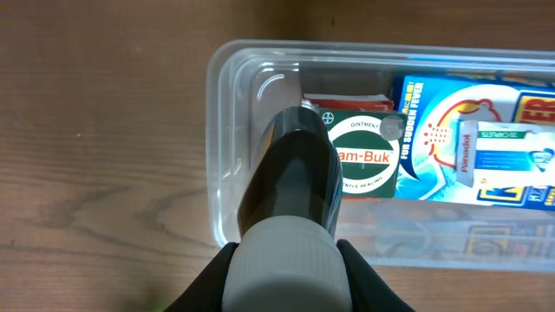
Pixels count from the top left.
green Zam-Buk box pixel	368,152
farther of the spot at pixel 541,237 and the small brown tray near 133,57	Not in frame.
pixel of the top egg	Top egg not visible.
